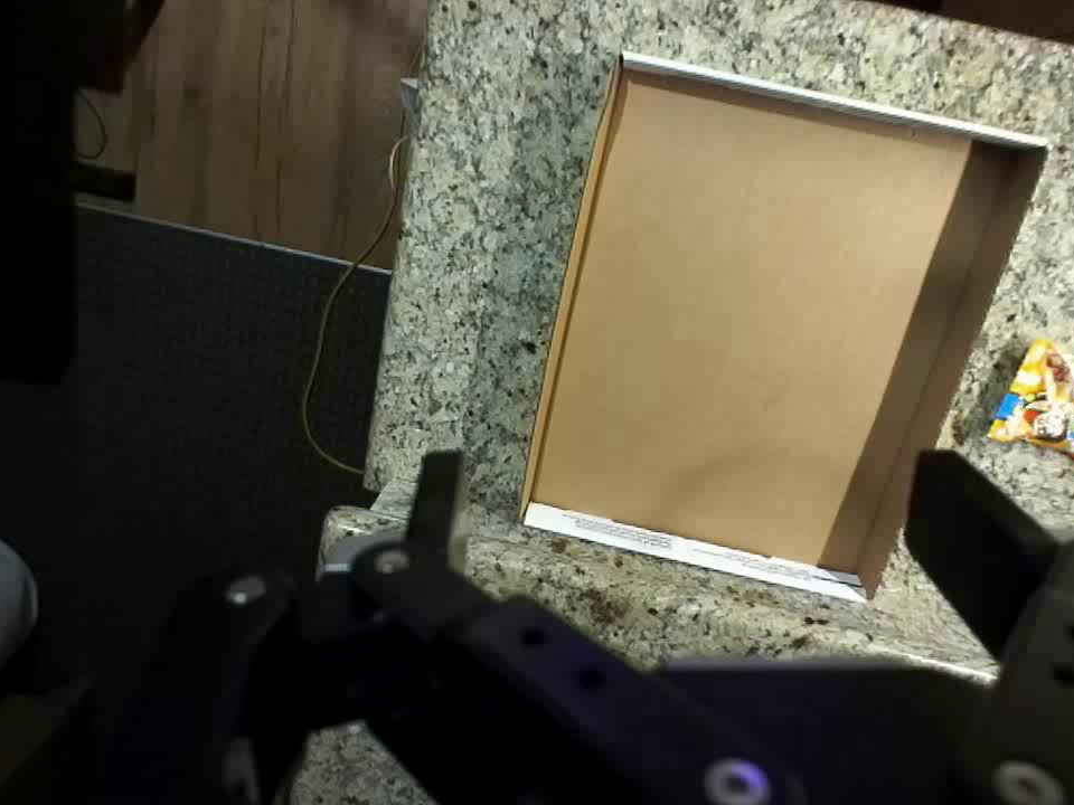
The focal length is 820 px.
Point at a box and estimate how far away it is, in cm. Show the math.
Position in the image: (800, 216)
Endpoints: (726, 570), (831, 96)
Span in pixels = √((831 − 726)² + (570 − 96)²) = 485 px
Physical span ≈ 40.7 cm
Distance = focal length × physical span / span in pixels = 820 × 40.7 / 485 = 68.8 cm
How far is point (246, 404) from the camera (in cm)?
171.7
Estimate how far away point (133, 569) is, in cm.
188.9
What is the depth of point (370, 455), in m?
0.781
